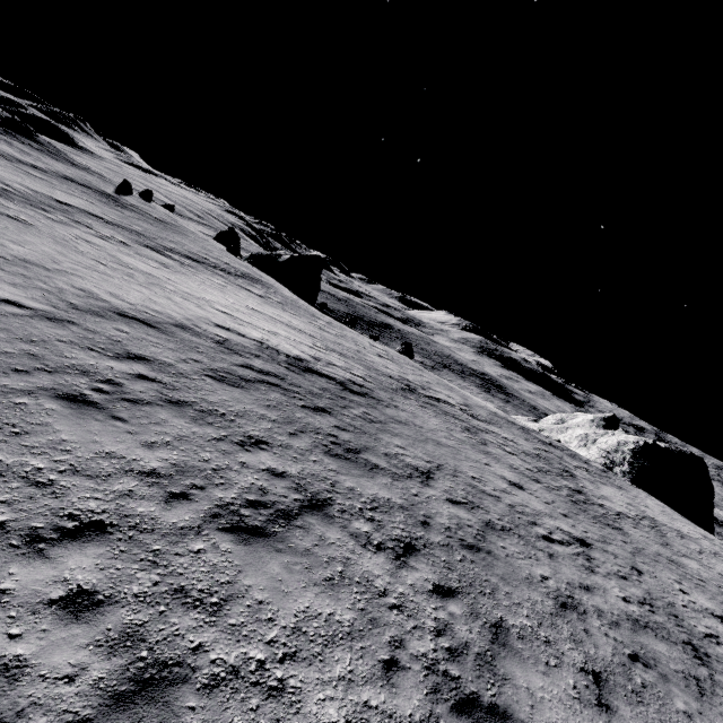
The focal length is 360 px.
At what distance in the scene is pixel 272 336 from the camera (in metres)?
18.5

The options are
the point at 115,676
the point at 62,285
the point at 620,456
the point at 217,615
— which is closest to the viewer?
the point at 115,676

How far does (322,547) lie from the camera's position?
6539mm

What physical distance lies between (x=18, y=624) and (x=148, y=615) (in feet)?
3.80

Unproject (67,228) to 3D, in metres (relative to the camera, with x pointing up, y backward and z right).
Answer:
(6.67, -18.17, -14.79)

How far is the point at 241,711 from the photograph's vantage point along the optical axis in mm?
3789

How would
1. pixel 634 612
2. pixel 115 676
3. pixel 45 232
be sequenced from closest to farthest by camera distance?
pixel 115 676 < pixel 634 612 < pixel 45 232

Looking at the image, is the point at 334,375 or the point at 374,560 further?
the point at 334,375

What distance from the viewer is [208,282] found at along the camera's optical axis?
2277cm

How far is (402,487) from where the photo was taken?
1020 centimetres

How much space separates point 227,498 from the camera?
650 centimetres

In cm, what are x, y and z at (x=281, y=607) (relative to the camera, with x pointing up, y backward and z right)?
(-346, -509, -112)

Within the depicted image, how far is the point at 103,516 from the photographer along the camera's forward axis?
5.02m

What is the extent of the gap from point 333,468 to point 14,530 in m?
6.11

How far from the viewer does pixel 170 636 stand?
4.09 meters

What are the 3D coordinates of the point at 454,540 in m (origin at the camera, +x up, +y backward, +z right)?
(-4.43, -8.95, 2.31)

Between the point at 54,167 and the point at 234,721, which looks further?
the point at 54,167

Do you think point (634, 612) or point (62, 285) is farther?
point (62, 285)

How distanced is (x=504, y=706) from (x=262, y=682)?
12.4ft

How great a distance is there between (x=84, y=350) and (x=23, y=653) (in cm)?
697

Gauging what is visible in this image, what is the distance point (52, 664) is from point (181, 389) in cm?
642

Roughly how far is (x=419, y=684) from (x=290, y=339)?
16.4m

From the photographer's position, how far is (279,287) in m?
40.4
